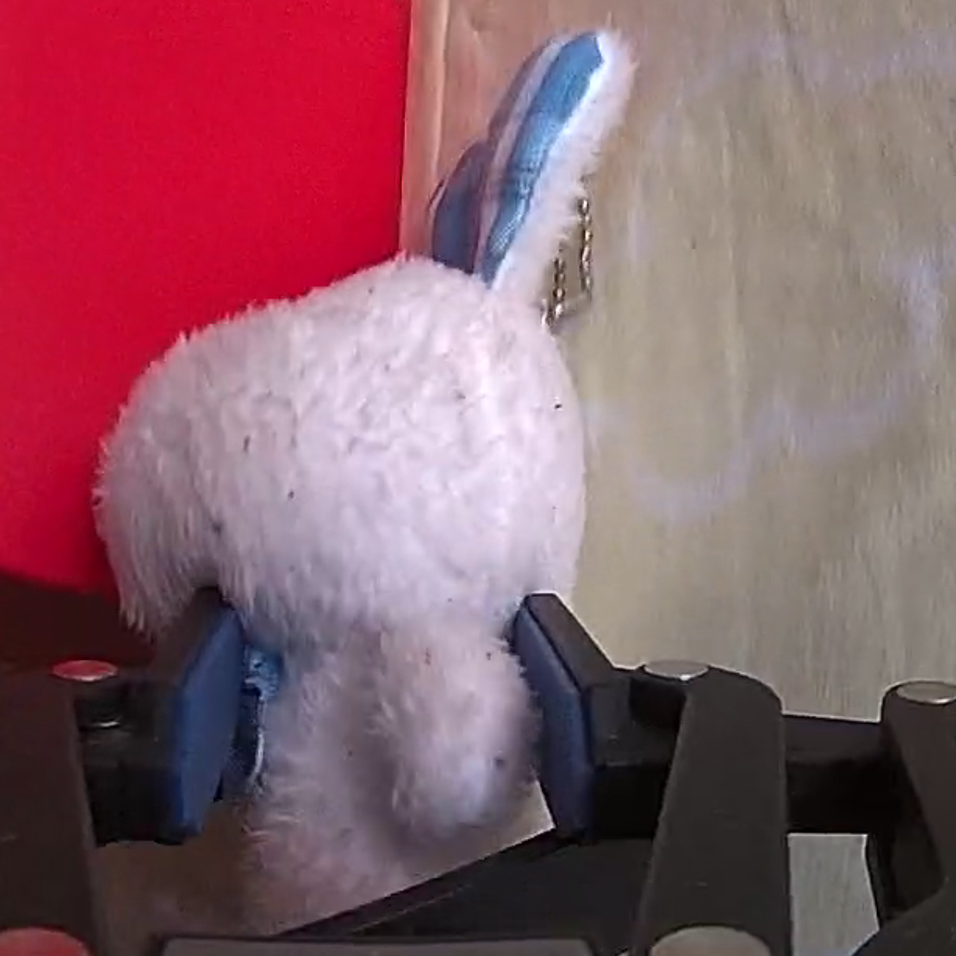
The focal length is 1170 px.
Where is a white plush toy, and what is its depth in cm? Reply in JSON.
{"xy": [365, 455], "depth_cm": 13.1}
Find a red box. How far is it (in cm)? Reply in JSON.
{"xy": [123, 117], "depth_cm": 24.0}
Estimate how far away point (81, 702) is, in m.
0.09
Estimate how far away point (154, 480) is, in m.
0.14
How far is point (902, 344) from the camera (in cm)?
13.9
